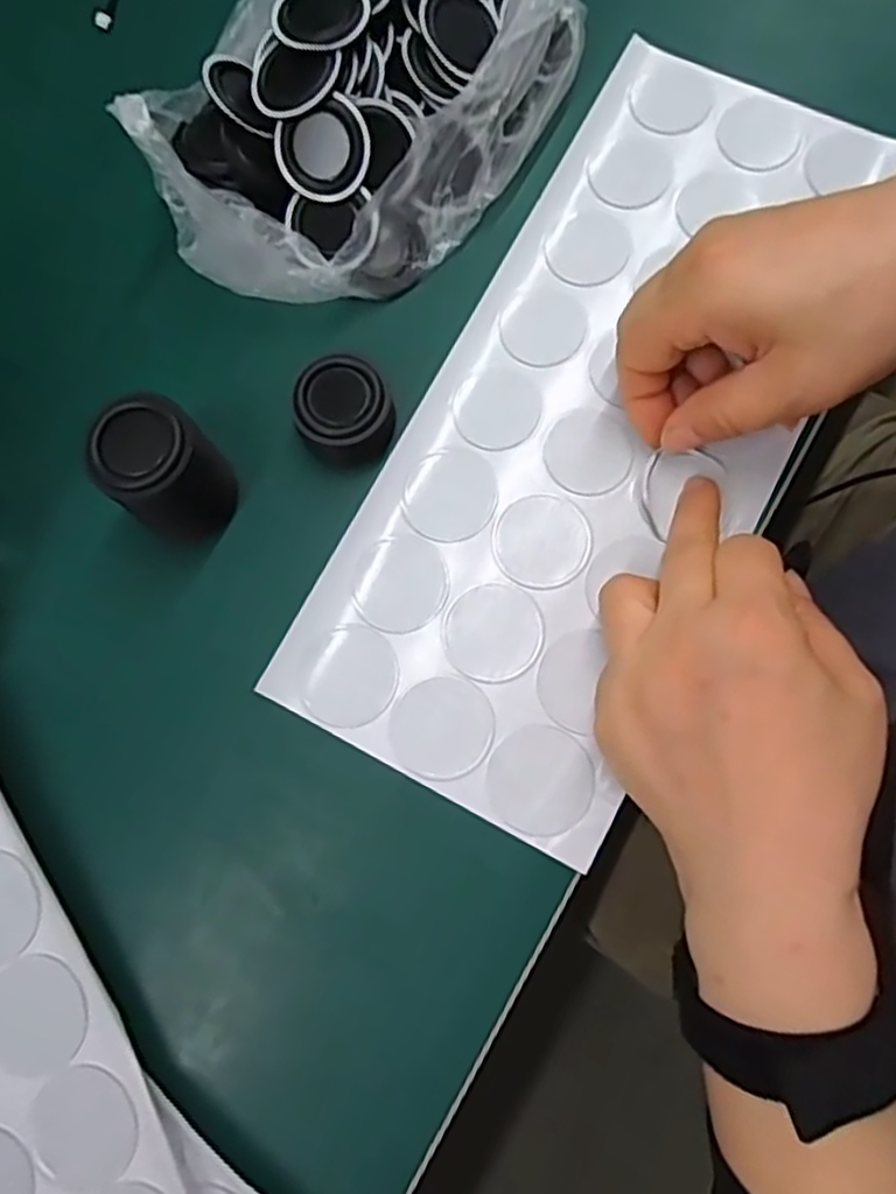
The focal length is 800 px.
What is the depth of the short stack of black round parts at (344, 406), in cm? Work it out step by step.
Endpoints: (344, 354), (344, 470)
Physical span ≈ 4.6 cm
Span in pixels = 470 - 354 = 116 px
Distance from the camera = focal length × physical span / span in pixels = 800 × 4.6 / 116 = 31.7 cm
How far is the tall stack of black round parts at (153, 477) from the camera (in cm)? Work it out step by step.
Endpoints: (97, 417), (231, 521)
Physical span ≈ 6.3 cm
Span in pixels = √((231 - 97)² + (521 - 417)²) = 170 px
Distance from the camera = focal length × physical span / span in pixels = 800 × 6.3 / 170 = 29.6 cm
